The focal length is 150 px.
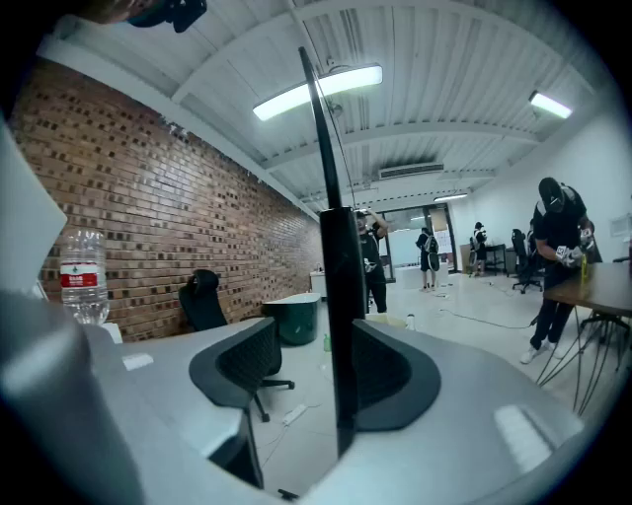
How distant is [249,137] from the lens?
1.549m

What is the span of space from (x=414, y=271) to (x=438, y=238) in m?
1.706

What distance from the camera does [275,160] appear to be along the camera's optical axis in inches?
80.36

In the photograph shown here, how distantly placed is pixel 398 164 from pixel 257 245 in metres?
2.888

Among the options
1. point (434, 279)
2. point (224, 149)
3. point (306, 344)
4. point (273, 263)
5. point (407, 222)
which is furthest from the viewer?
point (407, 222)

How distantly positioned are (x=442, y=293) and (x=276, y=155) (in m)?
4.007

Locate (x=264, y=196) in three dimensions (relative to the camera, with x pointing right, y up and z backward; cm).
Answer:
(-71.5, 74.8, -198.7)

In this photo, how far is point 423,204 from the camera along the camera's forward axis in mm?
3711

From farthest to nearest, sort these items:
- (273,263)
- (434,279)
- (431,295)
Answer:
(434,279)
(431,295)
(273,263)

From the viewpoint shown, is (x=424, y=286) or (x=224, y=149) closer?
(x=224, y=149)

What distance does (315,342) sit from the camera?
5.377ft

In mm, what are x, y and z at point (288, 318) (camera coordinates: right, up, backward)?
(-274, -738, -1491)

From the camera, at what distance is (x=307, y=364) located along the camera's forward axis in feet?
4.015

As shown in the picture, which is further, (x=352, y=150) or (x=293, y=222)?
(x=293, y=222)

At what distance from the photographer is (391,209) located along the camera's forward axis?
3992mm

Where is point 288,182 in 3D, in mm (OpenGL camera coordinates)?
(-505, 1312, -2764)

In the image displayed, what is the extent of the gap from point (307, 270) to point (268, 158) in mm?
2254

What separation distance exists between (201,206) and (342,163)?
2222 millimetres

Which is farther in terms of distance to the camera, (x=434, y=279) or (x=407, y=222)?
(x=407, y=222)

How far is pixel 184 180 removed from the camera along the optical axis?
2.960 feet

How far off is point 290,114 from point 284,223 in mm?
1602

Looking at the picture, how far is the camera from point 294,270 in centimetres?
260.3

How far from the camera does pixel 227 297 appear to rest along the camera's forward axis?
123.9 cm
